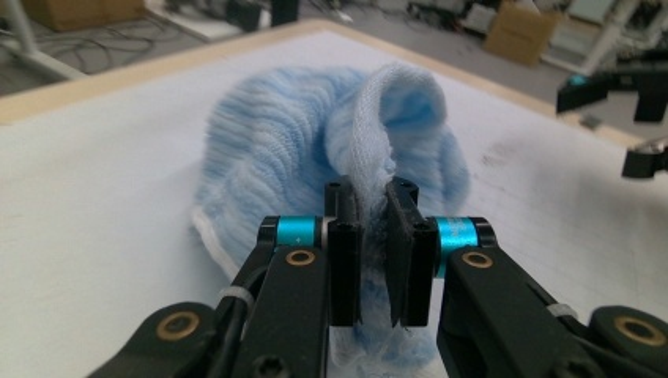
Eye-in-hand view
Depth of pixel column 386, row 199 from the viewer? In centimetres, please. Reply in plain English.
11 cm.
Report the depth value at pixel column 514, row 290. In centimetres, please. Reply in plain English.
It's about 6 cm away.
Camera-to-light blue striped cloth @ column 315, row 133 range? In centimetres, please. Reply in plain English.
The depth is 17 cm.
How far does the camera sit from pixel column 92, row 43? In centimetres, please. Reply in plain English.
It's roughly 173 cm from the lens.
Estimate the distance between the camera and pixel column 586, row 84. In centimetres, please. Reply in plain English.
The depth is 27 cm.
